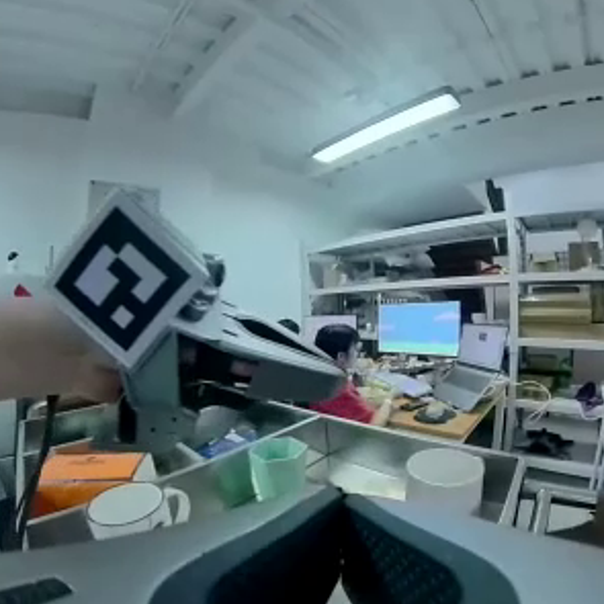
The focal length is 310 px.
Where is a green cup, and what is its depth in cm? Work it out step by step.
Location: (277, 467)
Endpoints: (248, 468), (306, 468)
Size in pixels = 306 - 248 = 58 px
True size ≈ 6.9 cm
Depth = focal length * true size / size in pixels = 310 * 6.9 / 58 = 36.9 cm
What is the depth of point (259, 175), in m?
2.670
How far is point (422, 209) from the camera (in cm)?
358.5
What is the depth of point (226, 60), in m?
1.313
